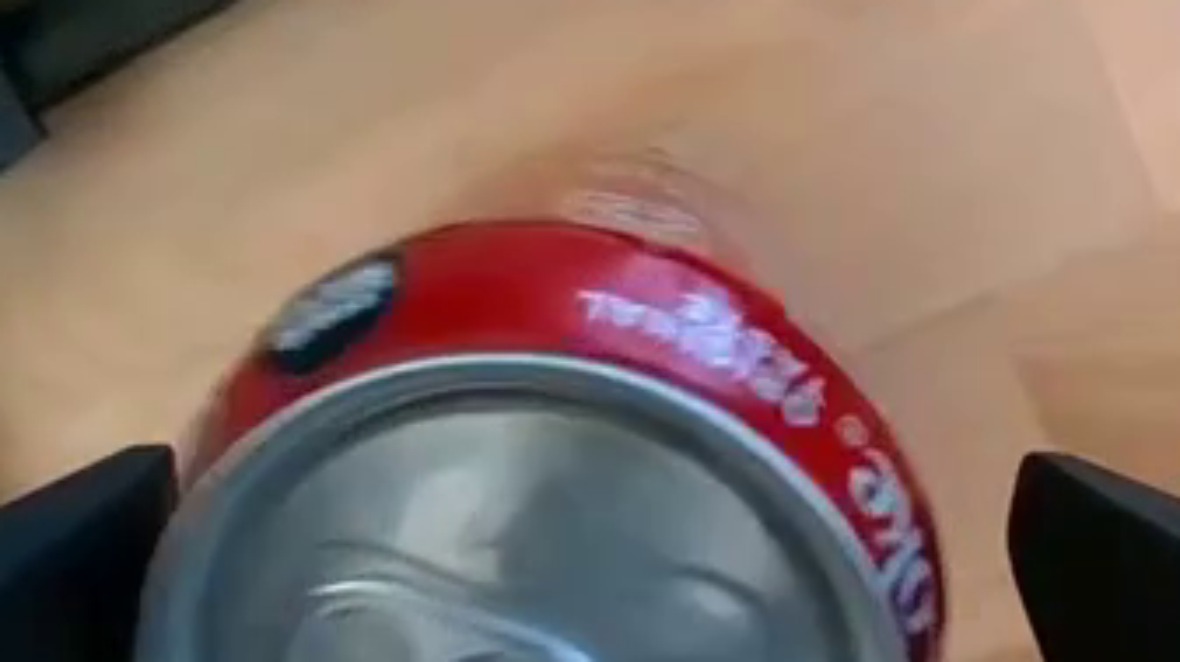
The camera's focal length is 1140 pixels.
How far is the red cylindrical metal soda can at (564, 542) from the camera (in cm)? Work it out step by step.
Actual size: about 5.5 cm
Endpoints: (169, 542), (933, 542)
Size in the image = 933 - 169 = 764 px
Depth = focal length * actual size / size in the image = 1140 * 5.5 / 764 = 8.2 cm
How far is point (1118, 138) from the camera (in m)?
0.177
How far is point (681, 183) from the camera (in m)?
0.189
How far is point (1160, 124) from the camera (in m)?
0.175
